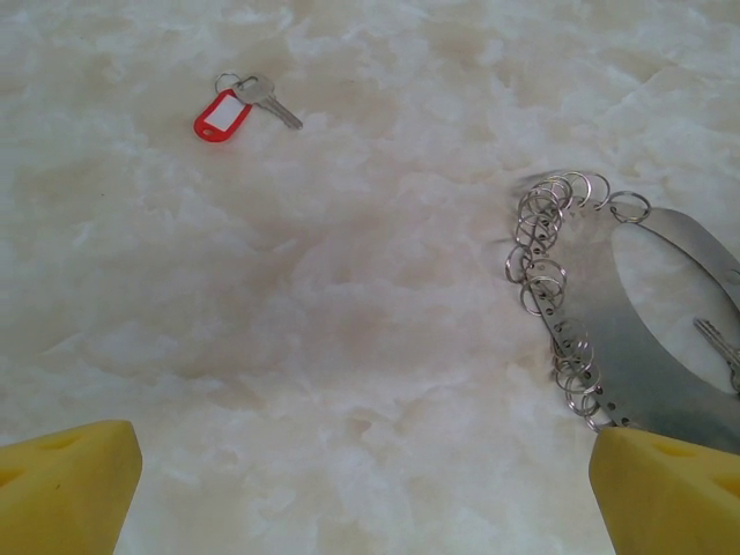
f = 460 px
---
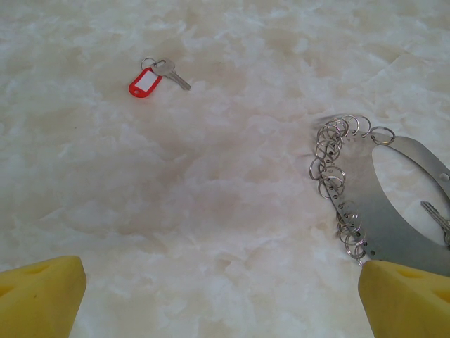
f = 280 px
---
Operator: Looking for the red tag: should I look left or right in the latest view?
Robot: Left
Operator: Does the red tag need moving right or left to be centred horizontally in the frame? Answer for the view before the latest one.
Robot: Right
